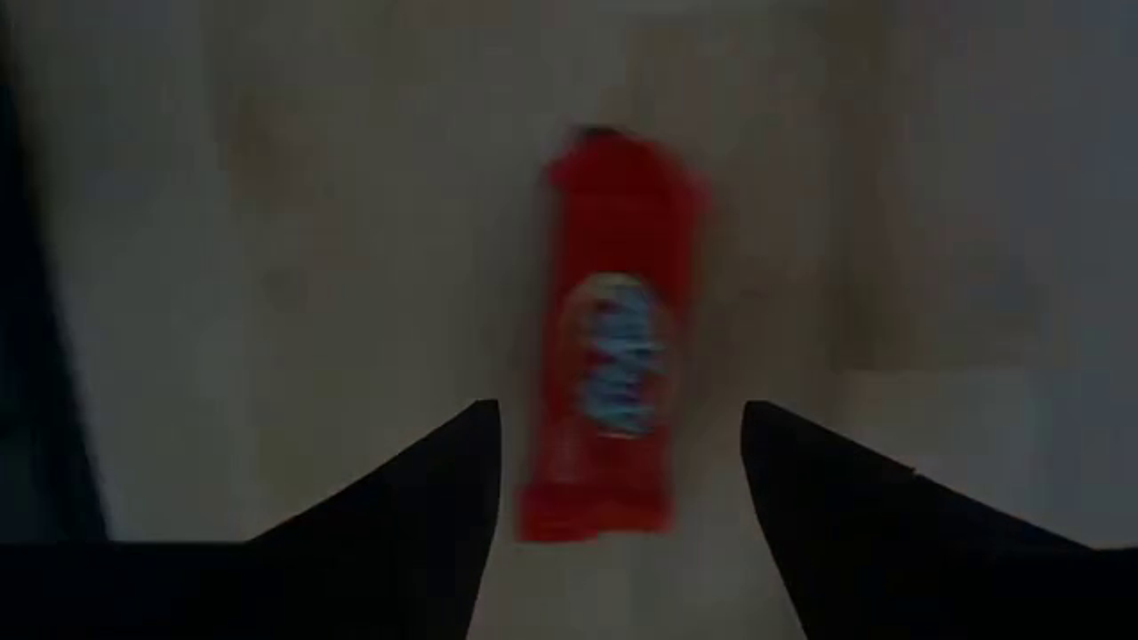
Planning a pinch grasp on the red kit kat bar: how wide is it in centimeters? 3.0 cm
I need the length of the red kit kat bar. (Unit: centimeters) 9.1 cm
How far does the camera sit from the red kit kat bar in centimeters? 13.2 cm
